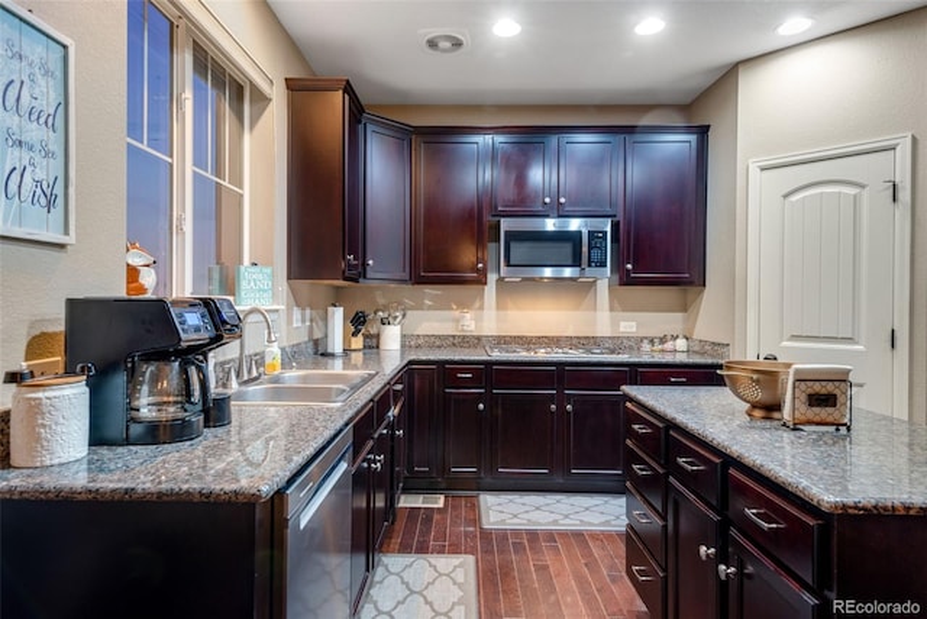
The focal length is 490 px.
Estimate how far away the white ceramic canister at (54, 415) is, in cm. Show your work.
Edge pixels: (49, 376), (49, 466)
True size ≈ 18.9 cm
Size in the image = 466 - 376 = 90 px
Distance = focal length * true size / size in the image = 490 * 18.9 / 90 = 102.9 cm
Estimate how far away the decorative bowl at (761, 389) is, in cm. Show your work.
Edge pixels: (719, 372), (788, 372)
True size ≈ 21.8 cm
Size in the image = 788 - 719 = 69 px
Distance = focal length * true size / size in the image = 490 * 21.8 / 69 = 154.8 cm
